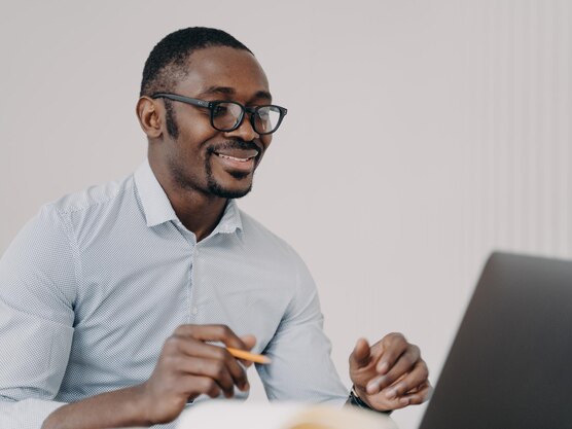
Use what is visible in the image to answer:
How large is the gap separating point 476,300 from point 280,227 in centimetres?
224

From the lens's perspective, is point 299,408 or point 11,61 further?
point 11,61

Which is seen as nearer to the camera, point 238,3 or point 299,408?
point 299,408

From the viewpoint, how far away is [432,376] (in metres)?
3.05

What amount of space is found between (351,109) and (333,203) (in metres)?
0.38

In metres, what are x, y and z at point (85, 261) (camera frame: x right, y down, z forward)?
(-0.38, 0.09, 1.42)

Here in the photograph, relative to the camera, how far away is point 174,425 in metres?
1.43

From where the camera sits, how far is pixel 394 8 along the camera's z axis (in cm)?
304

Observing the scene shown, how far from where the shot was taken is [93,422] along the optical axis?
3.32ft

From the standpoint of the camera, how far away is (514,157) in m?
2.94

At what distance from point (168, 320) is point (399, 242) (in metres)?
1.62

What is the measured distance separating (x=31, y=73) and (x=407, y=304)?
1.68 meters

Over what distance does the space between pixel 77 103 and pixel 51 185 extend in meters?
0.33

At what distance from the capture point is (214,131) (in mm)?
1601

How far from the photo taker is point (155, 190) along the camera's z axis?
1556mm

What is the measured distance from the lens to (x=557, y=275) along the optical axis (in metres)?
0.73

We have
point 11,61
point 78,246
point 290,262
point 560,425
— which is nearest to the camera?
point 560,425

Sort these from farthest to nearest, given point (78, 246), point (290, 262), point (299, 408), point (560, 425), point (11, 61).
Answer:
point (11, 61) > point (290, 262) > point (78, 246) > point (560, 425) > point (299, 408)

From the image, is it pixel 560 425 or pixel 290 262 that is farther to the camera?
pixel 290 262

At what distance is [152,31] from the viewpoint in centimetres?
290

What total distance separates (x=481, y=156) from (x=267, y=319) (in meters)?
1.60

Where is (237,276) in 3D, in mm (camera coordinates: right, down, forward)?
(-105, 133, 1623)

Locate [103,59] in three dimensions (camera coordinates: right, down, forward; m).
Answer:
(-0.69, -0.59, 2.84)
